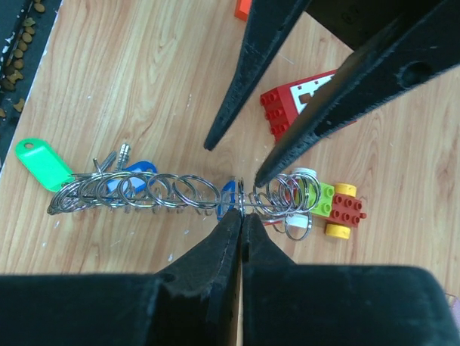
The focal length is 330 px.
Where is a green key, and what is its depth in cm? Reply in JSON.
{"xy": [44, 163], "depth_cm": 23.3}
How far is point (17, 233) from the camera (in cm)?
23.2
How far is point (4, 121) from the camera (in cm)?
24.2
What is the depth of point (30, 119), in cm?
23.9
